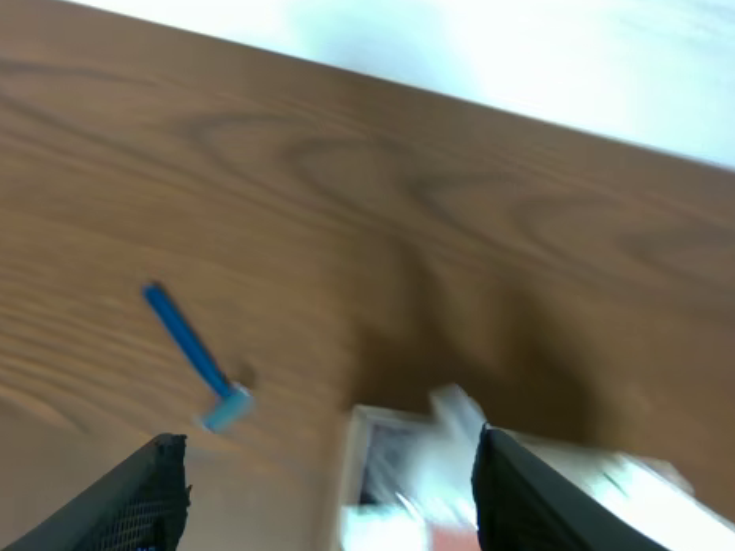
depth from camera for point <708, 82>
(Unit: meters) 0.415 meters
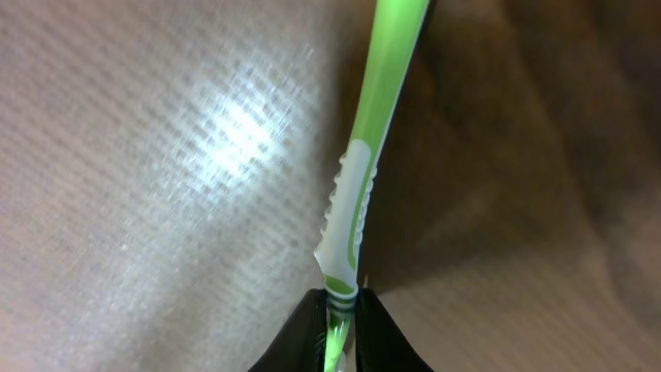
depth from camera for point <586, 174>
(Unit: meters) 0.078 meters
